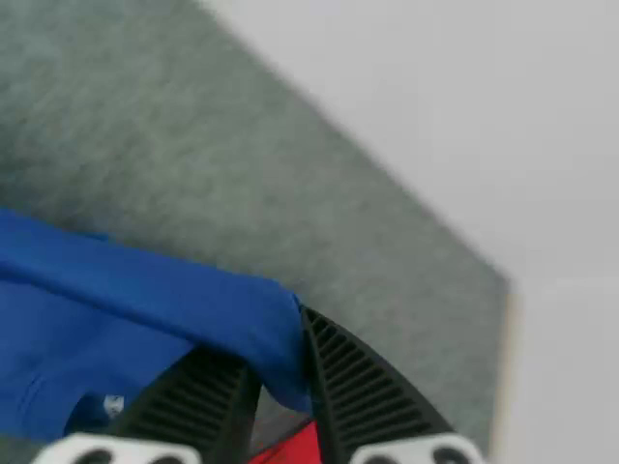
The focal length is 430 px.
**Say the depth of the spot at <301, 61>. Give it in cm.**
37.4 centimeters

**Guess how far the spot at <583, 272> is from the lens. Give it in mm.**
460 millimeters

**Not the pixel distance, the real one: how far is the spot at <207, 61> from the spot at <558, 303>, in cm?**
42.4 centimeters

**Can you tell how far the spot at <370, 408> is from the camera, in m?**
0.088 meters

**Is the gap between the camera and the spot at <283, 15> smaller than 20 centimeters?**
no

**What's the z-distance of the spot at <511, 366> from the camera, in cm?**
45.5 centimeters

